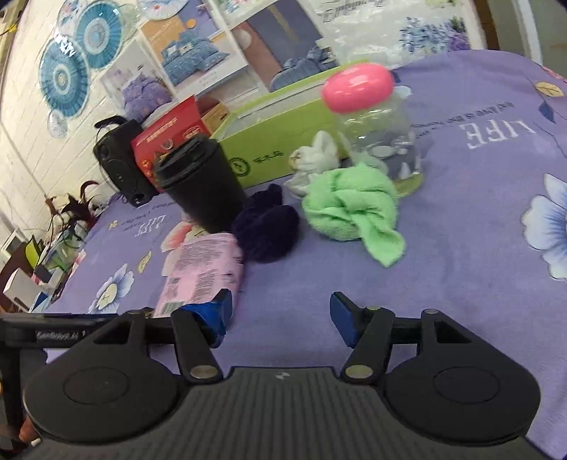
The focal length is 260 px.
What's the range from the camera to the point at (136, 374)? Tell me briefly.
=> Roughly 4.9 cm from the viewpoint.
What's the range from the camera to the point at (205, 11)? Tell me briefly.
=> Roughly 40.8 cm from the viewpoint.
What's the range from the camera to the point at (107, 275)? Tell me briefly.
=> Roughly 43.2 cm from the viewpoint.
